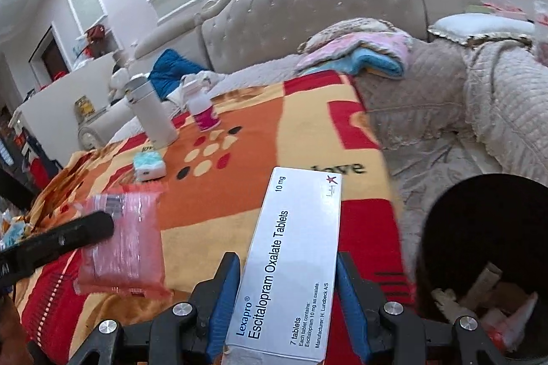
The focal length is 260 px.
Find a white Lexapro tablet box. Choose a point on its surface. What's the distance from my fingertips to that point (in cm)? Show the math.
Where the fingertips would meet: pixel (284, 266), depth: about 12.9 cm
White Lexapro tablet box: pixel (279, 329), depth: about 9.6 cm
Ahead = object depth - fingertip depth = 9.6 - 12.9 = -3.3 cm
Right of the fingertips: about -0.2 cm
Down from the fingertips: about 1.8 cm
Straight-line distance = sqrt(ahead^2 + right^2 + down^2) = sqrt((-3.3)^2 + (-0.2)^2 + 1.8^2) = 3.8 cm
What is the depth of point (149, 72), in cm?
180.5
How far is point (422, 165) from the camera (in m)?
0.944
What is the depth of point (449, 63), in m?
0.836
